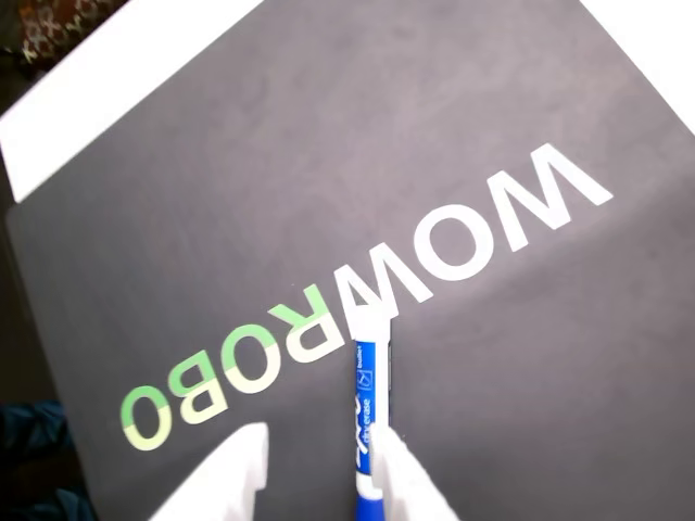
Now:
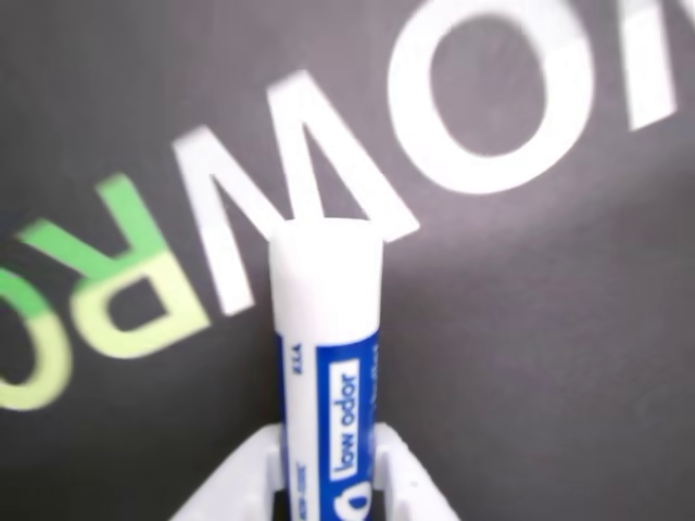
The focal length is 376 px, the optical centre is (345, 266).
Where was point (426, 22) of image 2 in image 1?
[426, 222]
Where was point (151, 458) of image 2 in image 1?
[315, 416]
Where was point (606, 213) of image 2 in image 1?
[509, 285]
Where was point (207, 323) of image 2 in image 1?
[343, 343]
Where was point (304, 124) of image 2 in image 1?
[383, 259]
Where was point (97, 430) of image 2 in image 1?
[291, 402]
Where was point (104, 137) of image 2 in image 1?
[307, 269]
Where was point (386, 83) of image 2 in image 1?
[413, 243]
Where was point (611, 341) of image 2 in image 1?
[526, 342]
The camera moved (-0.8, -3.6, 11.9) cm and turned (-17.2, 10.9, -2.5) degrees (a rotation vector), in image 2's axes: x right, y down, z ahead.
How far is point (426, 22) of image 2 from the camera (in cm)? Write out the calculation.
Match in image 1: (426, 222)
Lens distortion: small
Corrected for the turn = (426, 222) rotated by (17.2, -10.9, 2.5) degrees = (361, 104)
Shift in y = 104 − 22 = 82 px
Pixels from centre = 104 − 266 = -162 px
Depth = (focal length × move down − pixels from centre × move ahead) ÷ shift = (376 × (-3.6) − (-162) × 11.9) ÷ 82 = (-1353.6 − (-1927.8)) ÷ 82 = 574.2 ÷ 82 = 7.0 cm
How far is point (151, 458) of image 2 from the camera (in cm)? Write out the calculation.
Match in image 1: (315, 416)
Lens distortion: small
Corrected for the turn = (315, 416) rotated by (17.2, -10.9, 2.5) degrees = (241, 296)
Shift in y = 296 − 458 = -162 px
Pixels from centre = 296 − 266 = 30 px
Depth = (focal length × move down − pixels from centre × move ahead) ÷ shift = (376 × (-3.6) − 30 × 11.9) ÷ (-162) = (-1353.6 − 357) ÷ (-162) = -1710.6 ÷ (-162) = 10.6 cm
